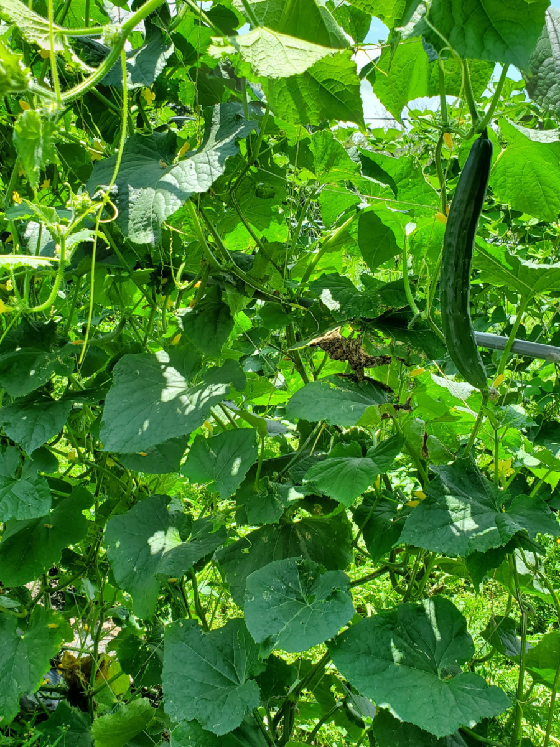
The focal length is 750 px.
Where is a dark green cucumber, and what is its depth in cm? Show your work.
Position in the image: (462, 262)
Opposite edges: (464, 378), (485, 130)
Apparent size = sqrt((485 - 464)**2 + (378 - 130)**2) = 249 px
Actual size ~ 25.9 cm
Depth = focal length * actual size / apparent size = 750 * 25.9 / 249 = 78.0 cm
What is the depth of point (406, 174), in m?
1.01
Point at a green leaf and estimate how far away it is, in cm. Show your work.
Position in the image: (418, 667)
Opposite edges: (350, 630), (500, 712)
Apparent size = sqrt((500 - 350)**2 + (712 - 630)**2) = 171 px
Actual size ~ 20.4 cm
Depth = focal length * actual size / apparent size = 750 * 20.4 / 171 = 89.5 cm
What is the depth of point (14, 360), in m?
1.05
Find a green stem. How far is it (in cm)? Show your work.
Position in the image: (512, 335)
Opposite edges: (496, 377), (527, 295)
Apparent size = sqrt((527 - 496)**2 + (377 - 295)**2) = 88 px
Actual size ~ 10.7 cm
Depth = focal length * actual size / apparent size = 750 * 10.7 / 88 = 91.2 cm
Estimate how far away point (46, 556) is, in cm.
111.1
